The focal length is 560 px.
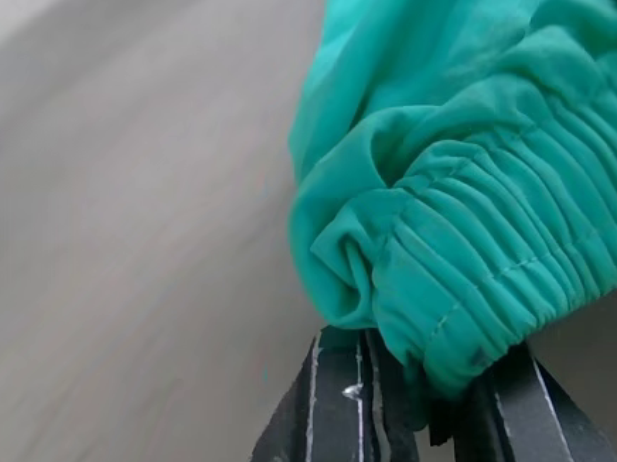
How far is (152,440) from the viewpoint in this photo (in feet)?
0.405

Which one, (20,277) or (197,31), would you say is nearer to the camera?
(20,277)

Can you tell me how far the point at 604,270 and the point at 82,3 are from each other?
269 millimetres

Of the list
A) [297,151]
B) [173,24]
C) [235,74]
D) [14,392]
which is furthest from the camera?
[173,24]

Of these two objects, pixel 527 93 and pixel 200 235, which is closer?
pixel 527 93

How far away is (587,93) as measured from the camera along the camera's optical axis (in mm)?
69

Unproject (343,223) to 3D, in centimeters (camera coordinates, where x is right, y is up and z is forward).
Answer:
(0.5, 0.1, 7.8)

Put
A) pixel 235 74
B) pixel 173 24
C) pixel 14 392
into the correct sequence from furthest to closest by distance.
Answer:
1. pixel 173 24
2. pixel 235 74
3. pixel 14 392

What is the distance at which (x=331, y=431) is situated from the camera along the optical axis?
0.062m

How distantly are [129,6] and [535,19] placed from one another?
0.206m

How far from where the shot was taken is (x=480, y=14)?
0.366 feet

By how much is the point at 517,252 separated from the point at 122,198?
13.8 cm

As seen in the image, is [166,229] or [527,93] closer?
[527,93]

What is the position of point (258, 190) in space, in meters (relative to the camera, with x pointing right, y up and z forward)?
(-0.013, 0.011, 0.152)

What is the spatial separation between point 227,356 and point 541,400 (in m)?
0.080

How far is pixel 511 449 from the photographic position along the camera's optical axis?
5.8 centimetres

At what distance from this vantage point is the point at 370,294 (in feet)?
0.252

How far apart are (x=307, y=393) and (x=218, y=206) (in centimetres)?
9.6

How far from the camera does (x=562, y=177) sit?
67mm

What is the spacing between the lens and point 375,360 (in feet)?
0.232

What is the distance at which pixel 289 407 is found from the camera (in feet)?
0.215

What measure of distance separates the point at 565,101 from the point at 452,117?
0.049ft

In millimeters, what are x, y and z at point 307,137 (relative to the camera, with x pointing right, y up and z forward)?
(0, 17, 106)
